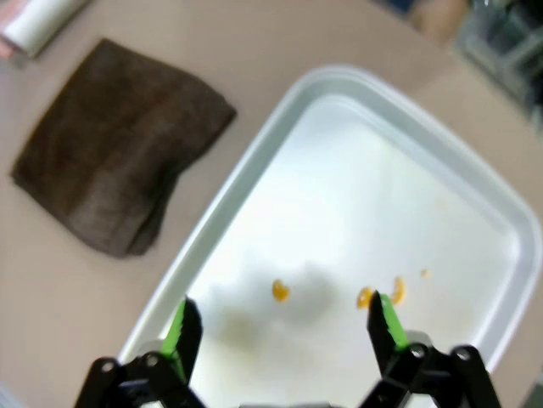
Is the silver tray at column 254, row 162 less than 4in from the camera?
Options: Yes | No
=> No
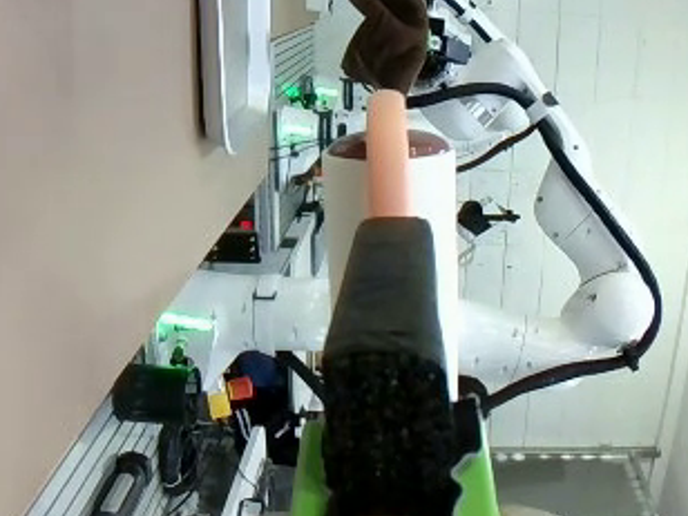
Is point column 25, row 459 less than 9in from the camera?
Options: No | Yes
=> No
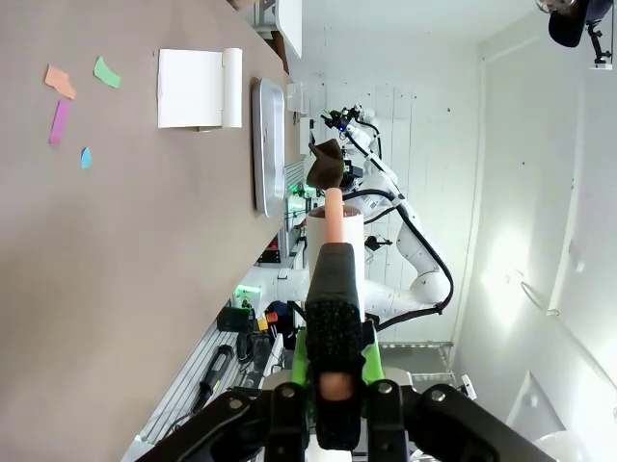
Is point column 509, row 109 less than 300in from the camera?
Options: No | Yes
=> Yes
